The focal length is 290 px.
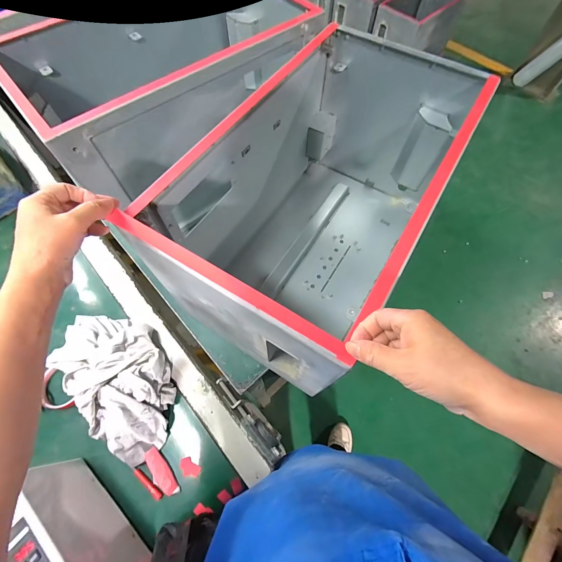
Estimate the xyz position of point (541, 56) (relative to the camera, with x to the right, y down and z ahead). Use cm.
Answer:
(167.1, -144.0, 187.9)

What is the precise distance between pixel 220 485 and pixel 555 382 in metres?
1.520

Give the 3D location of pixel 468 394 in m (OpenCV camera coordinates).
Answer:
(0.123, 0.074, 0.192)

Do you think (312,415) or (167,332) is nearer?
(167,332)

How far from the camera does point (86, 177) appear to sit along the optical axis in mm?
462

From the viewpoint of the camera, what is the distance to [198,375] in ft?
1.802

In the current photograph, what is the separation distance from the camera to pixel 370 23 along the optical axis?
1.853 metres

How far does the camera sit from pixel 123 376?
18.67 inches

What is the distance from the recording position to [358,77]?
585 millimetres

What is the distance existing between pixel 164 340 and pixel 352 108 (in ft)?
2.107

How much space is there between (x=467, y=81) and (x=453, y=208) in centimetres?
122.1

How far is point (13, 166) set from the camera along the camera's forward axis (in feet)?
2.584

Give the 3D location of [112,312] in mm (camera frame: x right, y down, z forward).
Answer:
(-349, 65, 607)

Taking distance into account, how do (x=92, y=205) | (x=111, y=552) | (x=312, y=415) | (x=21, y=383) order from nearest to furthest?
(x=21, y=383) < (x=92, y=205) < (x=111, y=552) < (x=312, y=415)

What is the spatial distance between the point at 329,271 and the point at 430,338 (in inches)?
17.69

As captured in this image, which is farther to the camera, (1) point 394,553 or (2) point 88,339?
(2) point 88,339

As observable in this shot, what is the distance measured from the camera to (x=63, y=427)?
51.9cm

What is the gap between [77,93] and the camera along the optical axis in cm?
60.8

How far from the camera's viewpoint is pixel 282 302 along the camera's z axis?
612mm

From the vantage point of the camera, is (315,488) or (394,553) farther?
(315,488)

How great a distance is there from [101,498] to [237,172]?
570mm

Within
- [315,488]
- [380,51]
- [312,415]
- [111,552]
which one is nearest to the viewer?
[315,488]

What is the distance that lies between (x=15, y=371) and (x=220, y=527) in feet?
1.043
